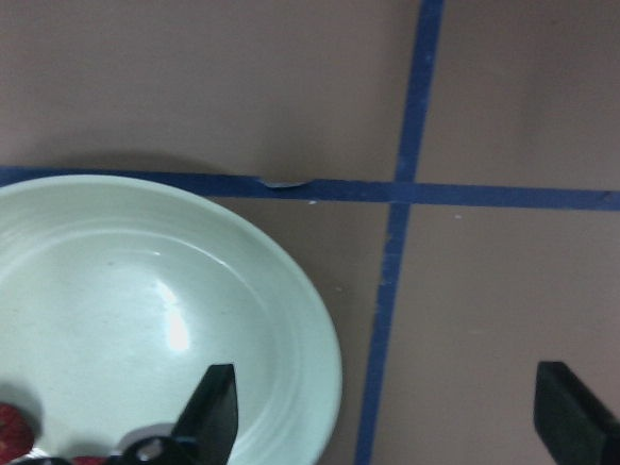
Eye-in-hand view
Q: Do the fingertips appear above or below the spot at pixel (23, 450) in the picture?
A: above
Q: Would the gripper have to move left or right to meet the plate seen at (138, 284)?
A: left
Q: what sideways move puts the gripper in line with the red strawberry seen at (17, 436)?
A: 15.7 cm left
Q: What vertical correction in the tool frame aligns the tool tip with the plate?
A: 1.4 cm up
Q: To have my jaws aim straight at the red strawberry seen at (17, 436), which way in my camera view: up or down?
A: down
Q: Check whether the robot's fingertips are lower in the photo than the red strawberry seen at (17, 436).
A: no
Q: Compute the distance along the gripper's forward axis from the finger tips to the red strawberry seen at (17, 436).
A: 4.3 cm
